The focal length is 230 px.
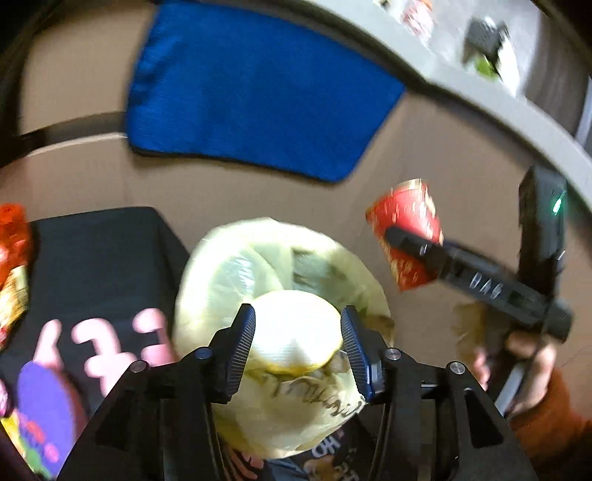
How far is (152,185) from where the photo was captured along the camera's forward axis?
24.2 cm

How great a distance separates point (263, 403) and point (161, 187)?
0.269 meters

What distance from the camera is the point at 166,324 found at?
17.4 cm

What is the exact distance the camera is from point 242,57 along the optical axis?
171 mm

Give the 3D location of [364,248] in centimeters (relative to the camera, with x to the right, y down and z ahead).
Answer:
(14.1, -0.3, 46.0)

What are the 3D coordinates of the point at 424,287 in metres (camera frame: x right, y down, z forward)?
(0.220, 0.065, 0.346)

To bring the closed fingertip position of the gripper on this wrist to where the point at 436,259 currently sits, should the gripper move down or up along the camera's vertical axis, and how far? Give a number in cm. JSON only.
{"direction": "up", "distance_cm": 2.8}

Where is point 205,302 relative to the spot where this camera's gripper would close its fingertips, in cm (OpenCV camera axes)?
(-7.8, 1.1, 5.1)

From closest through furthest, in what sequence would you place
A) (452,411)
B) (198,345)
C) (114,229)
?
1. (452,411)
2. (198,345)
3. (114,229)

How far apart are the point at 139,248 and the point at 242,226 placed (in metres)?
0.122

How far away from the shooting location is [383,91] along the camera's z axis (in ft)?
0.885

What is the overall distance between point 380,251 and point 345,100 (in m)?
0.283

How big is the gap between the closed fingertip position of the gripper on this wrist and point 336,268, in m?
0.179

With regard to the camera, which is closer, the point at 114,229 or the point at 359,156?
the point at 114,229

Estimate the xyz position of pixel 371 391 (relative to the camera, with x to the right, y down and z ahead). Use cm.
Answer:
(2.5, 4.6, 6.2)

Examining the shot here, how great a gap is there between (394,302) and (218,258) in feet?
1.108

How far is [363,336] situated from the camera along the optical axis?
8.6 cm

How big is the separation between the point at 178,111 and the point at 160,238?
0.487 feet

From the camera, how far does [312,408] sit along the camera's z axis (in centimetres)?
14.7

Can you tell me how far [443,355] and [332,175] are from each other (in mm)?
374

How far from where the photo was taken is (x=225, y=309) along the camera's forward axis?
185mm

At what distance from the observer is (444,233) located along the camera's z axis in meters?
0.303

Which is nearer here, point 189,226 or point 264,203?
point 189,226

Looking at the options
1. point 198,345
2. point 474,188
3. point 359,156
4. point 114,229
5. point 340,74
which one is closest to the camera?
point 198,345

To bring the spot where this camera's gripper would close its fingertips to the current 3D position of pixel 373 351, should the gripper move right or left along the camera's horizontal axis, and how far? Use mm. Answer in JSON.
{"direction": "right", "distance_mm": 29}

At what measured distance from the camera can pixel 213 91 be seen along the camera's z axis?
189 millimetres
